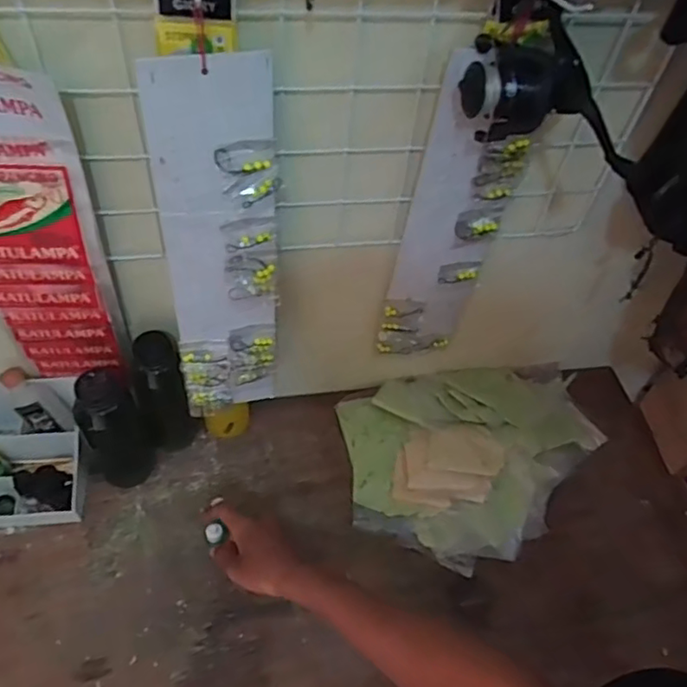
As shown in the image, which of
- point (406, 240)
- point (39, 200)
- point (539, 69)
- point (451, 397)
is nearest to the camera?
point (539, 69)

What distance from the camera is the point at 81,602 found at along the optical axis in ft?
2.195

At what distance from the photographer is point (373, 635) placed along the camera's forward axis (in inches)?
19.60

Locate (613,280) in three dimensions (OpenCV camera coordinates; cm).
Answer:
(34.5, -8.0, 77.5)

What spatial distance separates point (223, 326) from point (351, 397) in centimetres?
27.4

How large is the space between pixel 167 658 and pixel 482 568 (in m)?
0.364

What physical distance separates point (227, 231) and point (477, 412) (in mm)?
430

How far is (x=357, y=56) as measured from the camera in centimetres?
47.6

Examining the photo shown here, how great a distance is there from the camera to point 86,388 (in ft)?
2.029

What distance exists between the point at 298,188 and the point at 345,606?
14.76 inches

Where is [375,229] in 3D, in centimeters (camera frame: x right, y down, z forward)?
(3.2, -11.6, 62.1)

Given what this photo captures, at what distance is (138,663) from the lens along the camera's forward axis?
25.01 inches

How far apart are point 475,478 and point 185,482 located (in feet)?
1.193

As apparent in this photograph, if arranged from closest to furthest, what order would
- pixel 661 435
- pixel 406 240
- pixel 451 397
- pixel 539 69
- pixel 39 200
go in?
pixel 539 69 → pixel 39 200 → pixel 406 240 → pixel 451 397 → pixel 661 435

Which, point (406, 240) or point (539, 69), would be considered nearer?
point (539, 69)

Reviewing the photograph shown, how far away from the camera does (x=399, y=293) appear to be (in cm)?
70.3

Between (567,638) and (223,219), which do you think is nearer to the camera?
(223,219)

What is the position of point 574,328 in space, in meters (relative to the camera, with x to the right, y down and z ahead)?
(0.346, -0.023, 0.907)

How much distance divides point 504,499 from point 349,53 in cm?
53.7

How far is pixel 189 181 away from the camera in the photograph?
490 mm

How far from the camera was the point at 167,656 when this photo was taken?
64.3 cm

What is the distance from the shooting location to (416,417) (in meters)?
0.815

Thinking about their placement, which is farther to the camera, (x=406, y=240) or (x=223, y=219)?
(x=406, y=240)
